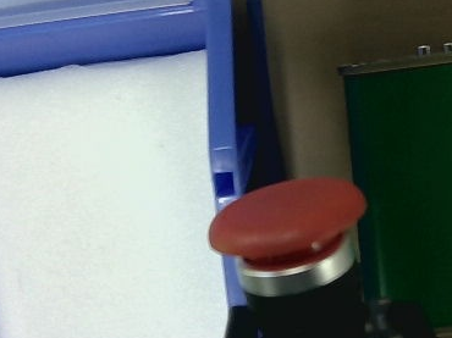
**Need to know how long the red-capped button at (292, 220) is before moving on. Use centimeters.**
4.2 cm.

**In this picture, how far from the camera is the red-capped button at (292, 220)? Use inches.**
5.7 in.

